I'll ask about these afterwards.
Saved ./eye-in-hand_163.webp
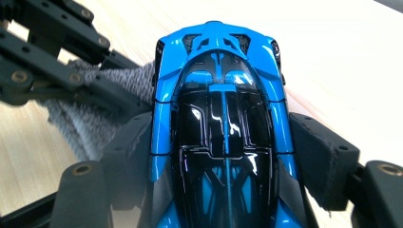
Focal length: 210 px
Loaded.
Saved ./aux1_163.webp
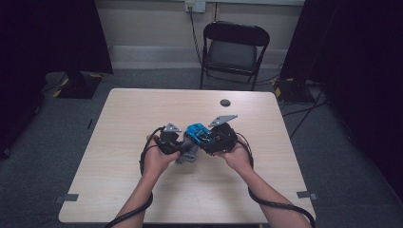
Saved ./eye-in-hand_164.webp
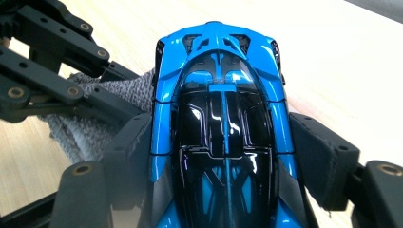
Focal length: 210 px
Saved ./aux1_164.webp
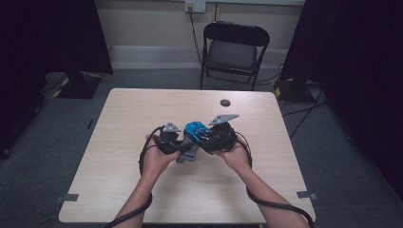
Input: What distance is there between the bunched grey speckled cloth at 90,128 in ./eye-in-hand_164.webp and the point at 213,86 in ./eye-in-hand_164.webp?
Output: 3.4 inches.
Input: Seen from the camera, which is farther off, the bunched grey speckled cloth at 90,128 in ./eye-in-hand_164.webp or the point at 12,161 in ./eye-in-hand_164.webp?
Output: The point at 12,161 in ./eye-in-hand_164.webp.
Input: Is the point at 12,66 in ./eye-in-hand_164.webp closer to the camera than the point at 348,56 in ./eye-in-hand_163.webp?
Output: Yes.
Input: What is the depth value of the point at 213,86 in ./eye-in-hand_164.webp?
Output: 3.3 inches.
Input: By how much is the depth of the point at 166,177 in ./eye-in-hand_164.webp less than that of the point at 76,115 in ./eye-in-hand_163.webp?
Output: 2.0 inches.
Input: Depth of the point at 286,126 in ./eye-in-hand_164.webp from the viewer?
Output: 3.3 inches.
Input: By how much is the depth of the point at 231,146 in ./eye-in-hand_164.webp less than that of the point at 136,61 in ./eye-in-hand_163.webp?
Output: 7.1 inches.
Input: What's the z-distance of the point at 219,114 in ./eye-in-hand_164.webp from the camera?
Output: 3.1 inches.
